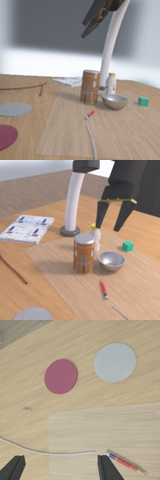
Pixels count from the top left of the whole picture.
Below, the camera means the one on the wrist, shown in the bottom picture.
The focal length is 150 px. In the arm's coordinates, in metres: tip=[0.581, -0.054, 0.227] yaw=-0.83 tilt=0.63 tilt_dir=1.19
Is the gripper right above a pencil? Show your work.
Pencil: at (124, 463)
Spot straight below the gripper: (103, 438)
Error right in the picture ~ 0.040 m
Error up in the picture ~ -0.049 m
Picture right, in the arm's axes = (cos(yaw), sin(yaw)) = (cos(-0.83), sin(-0.83)) = (0.675, -0.738)
Picture up, in the arm's axes = (-sin(yaw), cos(yaw)) = (0.738, 0.675)
Move = error right * picture right + error up * picture up = 0.040 * (0.675, -0.738) + (-0.049) * (0.738, 0.675) = (-0.009, -0.063) m
New position = tip + move = (0.581, -0.054) + (-0.009, -0.063) = (0.572, -0.117) m
Length of the move = sqrt((-0.009)**2 + (-0.063)**2) = 0.064 m
Lined up (within 0.02 m)? 0.064 >= 0.02, so no
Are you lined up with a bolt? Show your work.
Bolt: at (27, 409)
Spot straight below the gripper: (103, 438)
Error right in the picture ~ -0.204 m
Error up in the picture ~ 0.076 m
Picture right, in the arm's axes = (cos(yaw), sin(yaw)) = (cos(-0.83), sin(-0.83)) = (0.675, -0.738)
Picture up, in the arm's axes = (-sin(yaw), cos(yaw)) = (0.738, 0.675)
Move = error right * picture right + error up * picture up = -0.204 * (0.675, -0.738) + 0.076 * (0.738, 0.675) = (-0.082, 0.202) m
New position = tip + move = (0.581, -0.054) + (-0.082, 0.202) = (0.499, 0.148) m
Length of the move = sqrt((-0.082)**2 + 0.202**2) = 0.218 m
Lined up (within 0.02 m)? 0.218 >= 0.02, so no
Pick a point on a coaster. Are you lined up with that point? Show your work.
Coaster: at (115, 362)
Spot straight below the gripper: (103, 438)
Error right in the picture ~ 0.035 m
Error up in the picture ~ 0.174 m
Picture right, in the arm's axes = (cos(yaw), sin(yaw)) = (cos(-0.83), sin(-0.83)) = (0.675, -0.738)
Picture up, in the arm's axes = (-sin(yaw), cos(yaw)) = (0.738, 0.675)
Move = error right * picture right + error up * picture up = 0.035 * (0.675, -0.738) + 0.174 * (0.738, 0.675) = (0.152, 0.092) m
New position = tip + move = (0.581, -0.054) + (0.152, 0.092) = (0.733, 0.038) m
Length of the move = sqrt(0.152**2 + 0.092**2) = 0.178 m
Lined up (within 0.02 m)? 0.178 >= 0.02, so no
